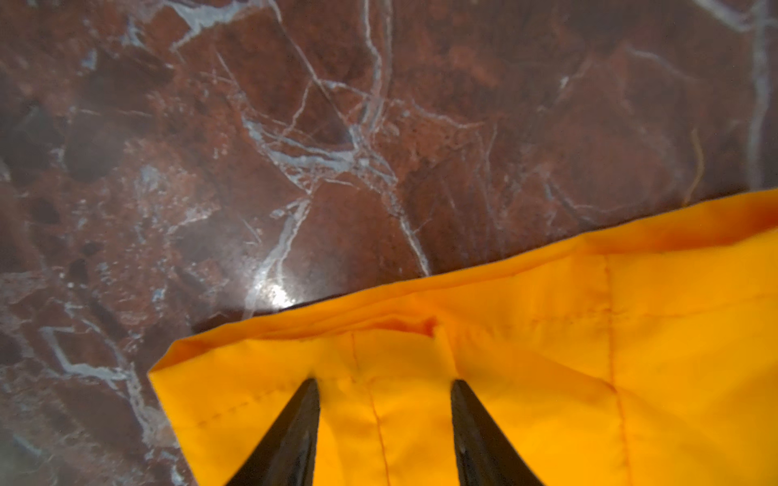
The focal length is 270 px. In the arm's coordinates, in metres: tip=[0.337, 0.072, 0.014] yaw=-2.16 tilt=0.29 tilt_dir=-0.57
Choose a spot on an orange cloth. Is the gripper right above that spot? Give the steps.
Orange cloth: pixel (609, 338)
Where the gripper would land: (385, 398)
Offset right in the image ≈ 0.073 m
Offset up in the image ≈ 0.022 m
Image right, in the arm's axes = (cos(yaw), sin(yaw)) = (cos(-2.16), sin(-2.16)) = (-0.556, -0.831)
Image up, in the arm's axes = (-sin(yaw), cos(yaw)) = (0.831, -0.556)
Move = offset right * image right + offset up * image up = 0.073 * (-0.556, -0.831) + 0.022 * (0.831, -0.556) = (-0.022, -0.073) m
Target = tip + move = (0.337, 0.072) + (-0.022, -0.073) = (0.315, -0.001) m
Length of the move = sqrt((-0.022)^2 + (-0.073)^2) = 0.076 m
Lined up (within 0.02 m)? 0.076 >= 0.02, so no
